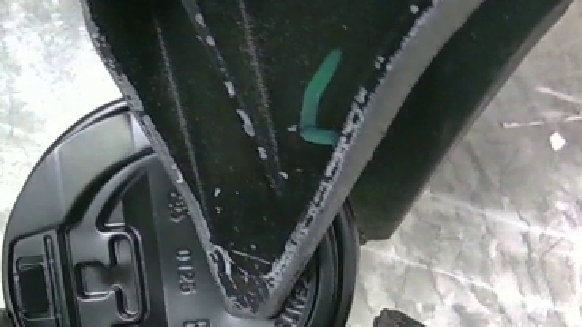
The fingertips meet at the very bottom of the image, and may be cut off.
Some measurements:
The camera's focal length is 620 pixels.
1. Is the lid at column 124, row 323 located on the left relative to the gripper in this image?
yes
